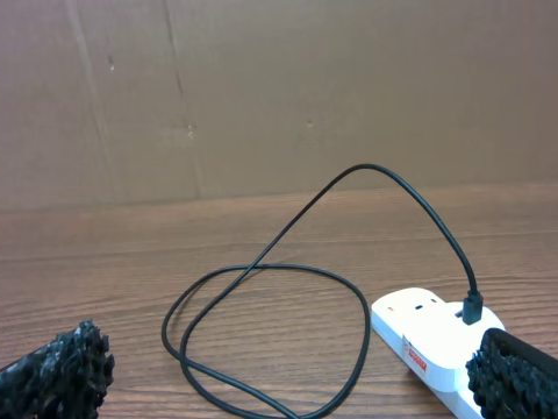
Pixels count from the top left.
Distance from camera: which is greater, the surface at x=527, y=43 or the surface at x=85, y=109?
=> surface at x=85, y=109
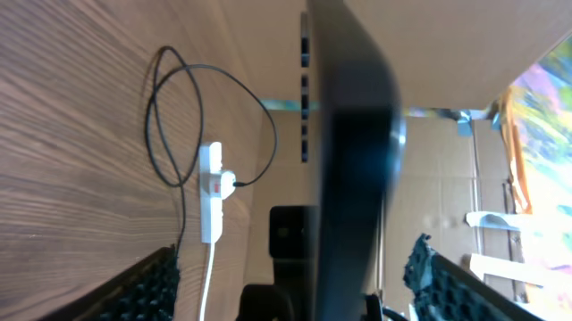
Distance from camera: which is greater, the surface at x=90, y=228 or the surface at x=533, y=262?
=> surface at x=533, y=262
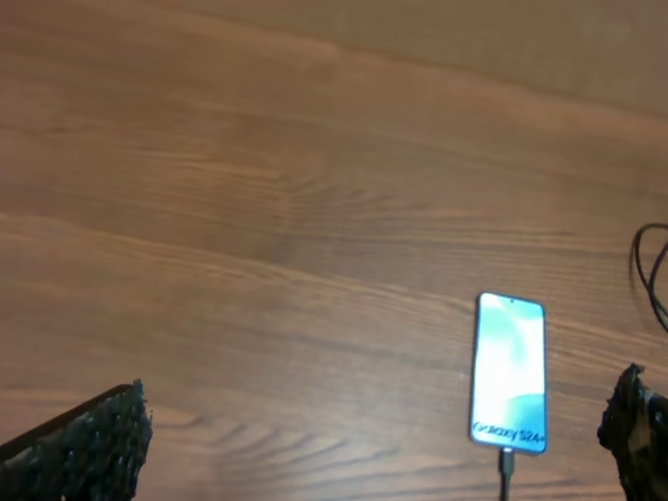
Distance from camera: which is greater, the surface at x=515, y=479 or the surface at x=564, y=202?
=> surface at x=564, y=202
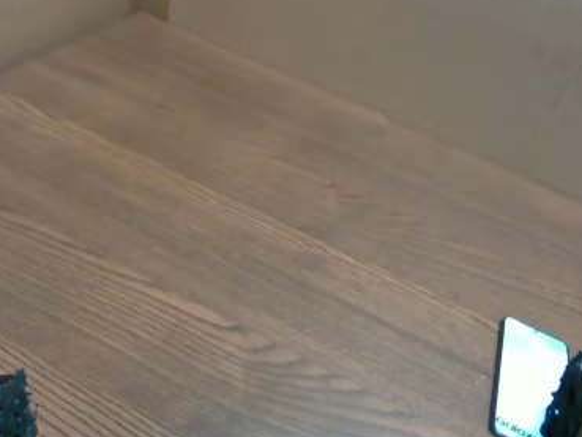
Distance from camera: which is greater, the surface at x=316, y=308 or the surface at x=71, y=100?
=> surface at x=71, y=100
